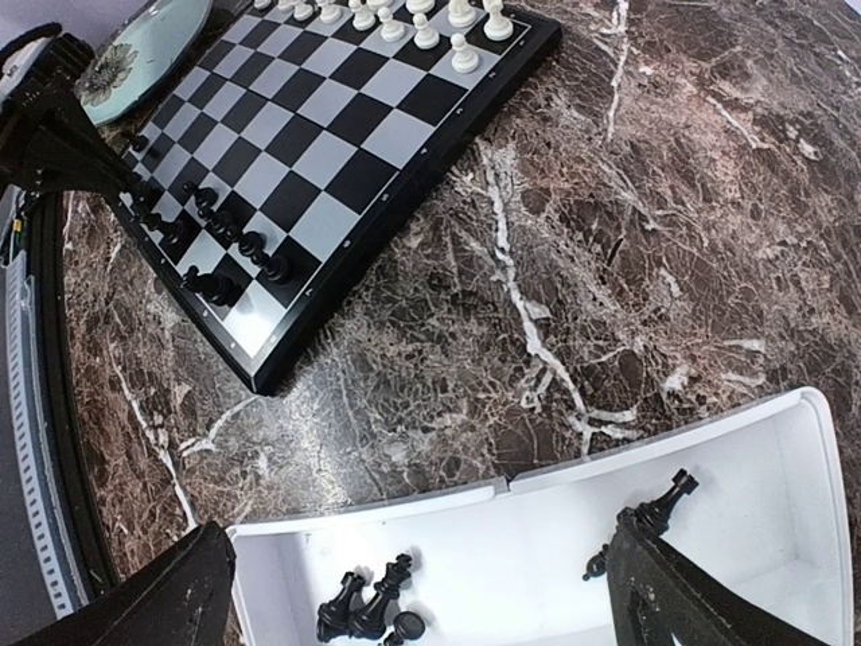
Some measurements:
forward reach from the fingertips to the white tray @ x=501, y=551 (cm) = 6.5
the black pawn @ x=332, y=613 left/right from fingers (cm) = left by 4.2
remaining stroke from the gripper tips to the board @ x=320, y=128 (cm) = 22.5
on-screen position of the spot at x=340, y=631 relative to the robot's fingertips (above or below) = below
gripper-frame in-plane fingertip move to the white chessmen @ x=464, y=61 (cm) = right by 2.6, up by 12.2
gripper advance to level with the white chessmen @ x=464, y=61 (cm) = 21.7
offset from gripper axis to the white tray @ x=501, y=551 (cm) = right by 3.7, down by 8.8
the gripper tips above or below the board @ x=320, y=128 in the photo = below
